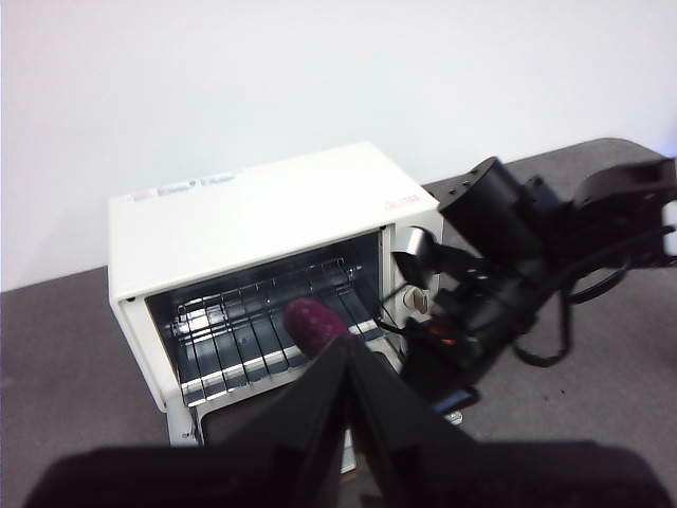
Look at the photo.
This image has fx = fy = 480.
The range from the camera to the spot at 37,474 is 53 cm.
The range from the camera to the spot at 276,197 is 58 cm.
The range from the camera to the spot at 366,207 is 54 cm.
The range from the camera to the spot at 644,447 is 51 cm.
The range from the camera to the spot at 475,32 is 86 cm.
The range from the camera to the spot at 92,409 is 60 cm.
